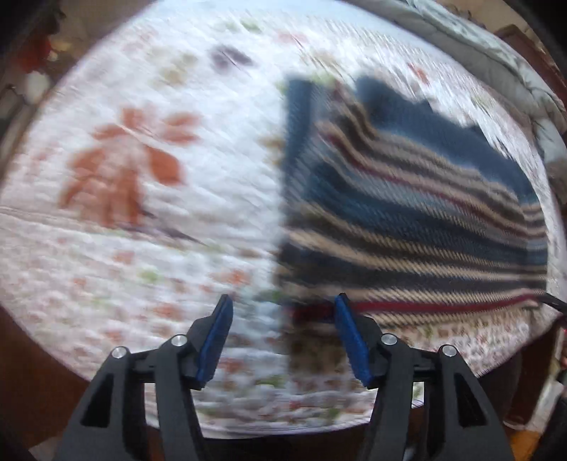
7 centimetres — is the spot at [300, 423] closer than that to the camera? (Y/N)
Answer:
N
Is the spot at [237, 178] nearer than 7.6 centimetres to the camera or not? (Y/N)
Answer:
N
distance camera the spot at [110, 333]
Answer:
11.9 centimetres
Work out how far the spot at [120, 327] is from the camera's viewpoint.
Answer:
12.3 centimetres
Roughly how far is the spot at [393, 128] from the spot at [110, 333] in the actual scene?
Answer:
32.5 centimetres
Is the spot at [393, 128] farther from the camera than the spot at [107, 173], or is it the other way around?
Answer:
the spot at [393, 128]
